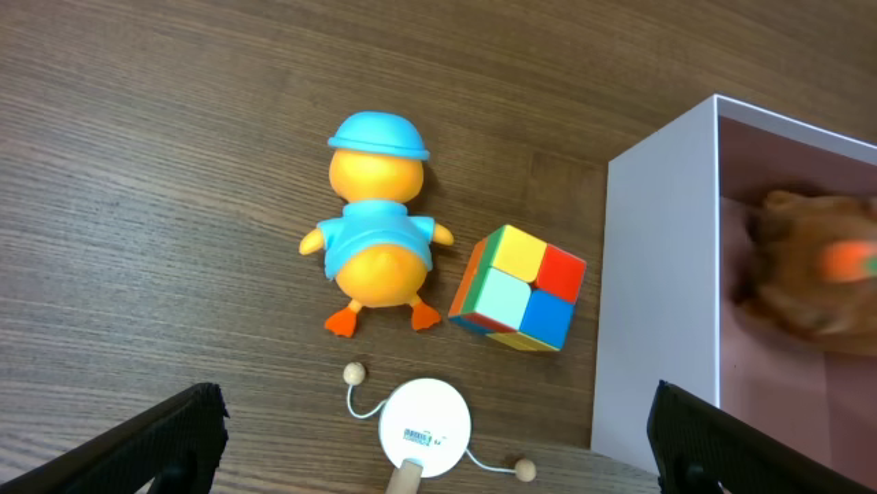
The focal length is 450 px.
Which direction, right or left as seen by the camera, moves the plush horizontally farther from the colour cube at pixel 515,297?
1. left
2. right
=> 2
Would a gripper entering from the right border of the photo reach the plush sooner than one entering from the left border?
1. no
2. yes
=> 2
